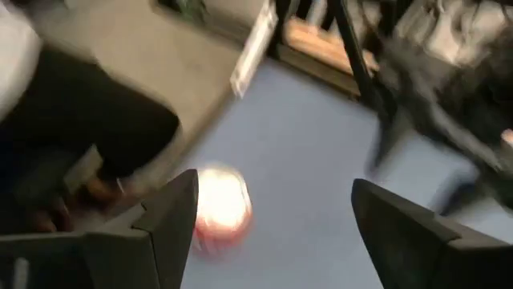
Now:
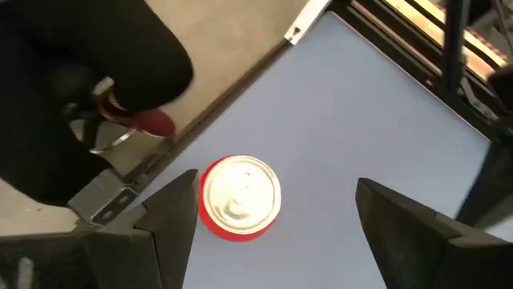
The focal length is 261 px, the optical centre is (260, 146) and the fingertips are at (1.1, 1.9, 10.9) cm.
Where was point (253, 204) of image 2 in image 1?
[229, 211]
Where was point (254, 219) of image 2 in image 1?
[233, 221]
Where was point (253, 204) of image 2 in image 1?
[229, 211]
